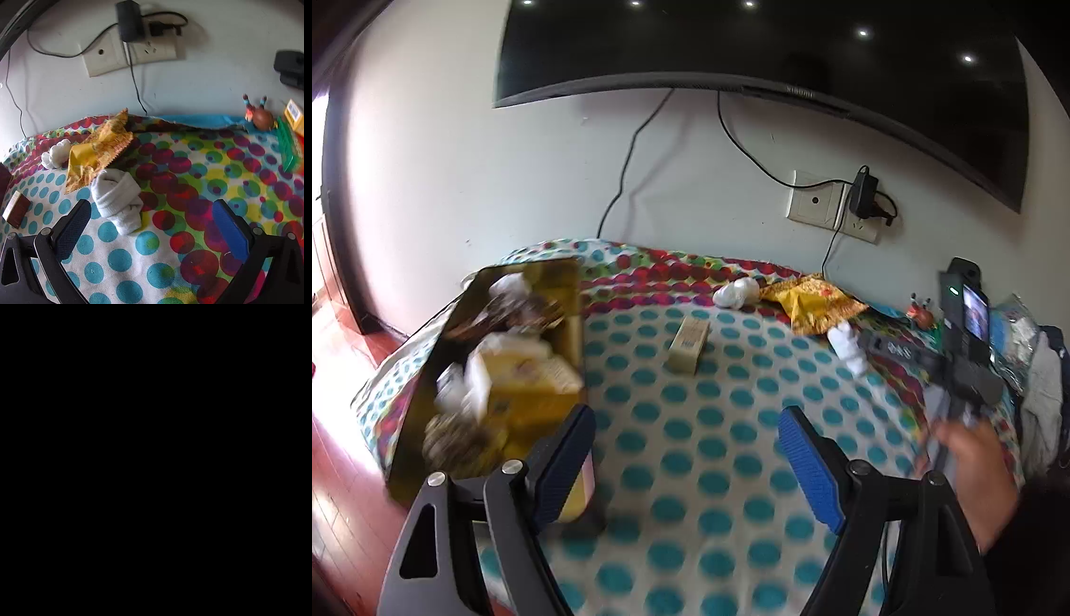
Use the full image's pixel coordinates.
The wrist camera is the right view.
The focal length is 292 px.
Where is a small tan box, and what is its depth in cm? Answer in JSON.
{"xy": [688, 343], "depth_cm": 29.0}
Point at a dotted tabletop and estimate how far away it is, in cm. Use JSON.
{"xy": [691, 426], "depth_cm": 24.3}
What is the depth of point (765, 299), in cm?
44.0
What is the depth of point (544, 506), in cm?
6.1
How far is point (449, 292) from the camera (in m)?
0.699
